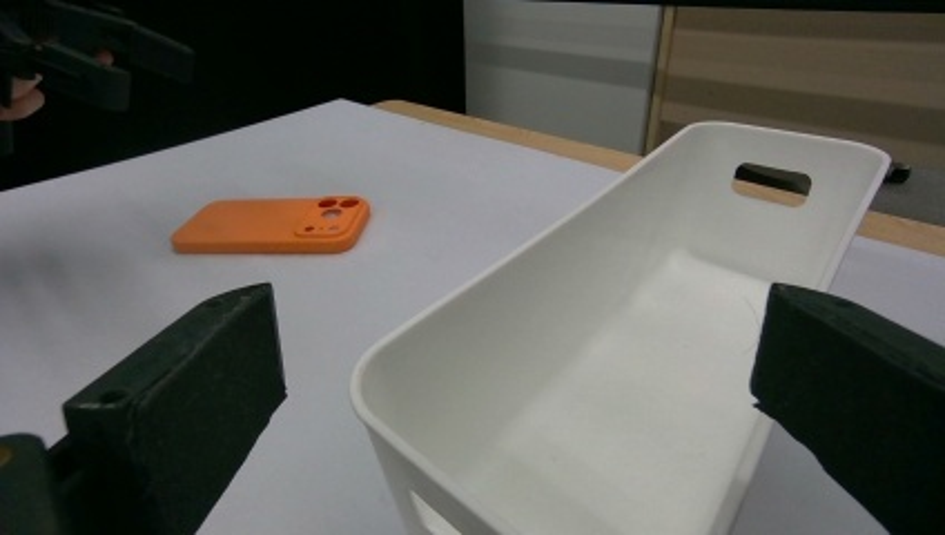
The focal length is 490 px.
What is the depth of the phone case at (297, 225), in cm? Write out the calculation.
Actual size ≈ 15.3 cm
Endpoints: (183, 225), (366, 225)
Size in the image = 366 − 183 = 183 px
Depth = focal length × actual size / size in the image = 490 × 15.3 / 183 = 41.0 cm
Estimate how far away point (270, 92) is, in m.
1.18
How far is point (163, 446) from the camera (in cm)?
5.8
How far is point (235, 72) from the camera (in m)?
1.09
